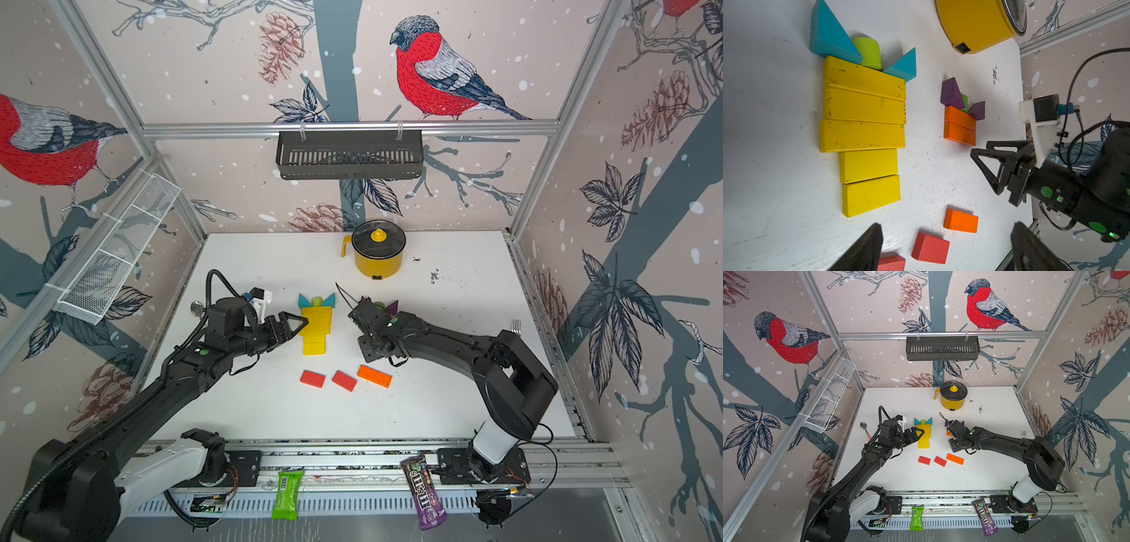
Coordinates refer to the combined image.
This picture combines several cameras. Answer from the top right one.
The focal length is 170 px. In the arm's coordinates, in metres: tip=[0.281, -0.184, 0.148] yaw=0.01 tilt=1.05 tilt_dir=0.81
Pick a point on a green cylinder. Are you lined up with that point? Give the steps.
Green cylinder: at (869, 54)
Where the gripper would land if it went straight down: (858, 204)
Error right in the picture ≈ -0.006 m, ignoring height (the point only appears right of the landing spot because of the viewpoint)
Error up in the picture ≈ 0.156 m
Picture right, in the arm's axes = (cos(yaw), sin(yaw)) = (cos(0.01), sin(0.01)) = (1.000, 0.010)
Picture up, in the arm's axes = (-sin(yaw), cos(yaw)) = (-0.010, 1.000)
Move = error right × picture right + error up × picture up = -0.006 × (1.000, 0.010) + 0.156 × (-0.010, 1.000) = (-0.008, 0.156) m
Target = tip + move = (0.281, -0.184) + (-0.008, 0.156) = (0.273, -0.028) m
Length of the move = √((-0.008)² + 0.156²) = 0.156 m
Lined up (within 0.02 m)? 0.156 ≥ 0.02, so no
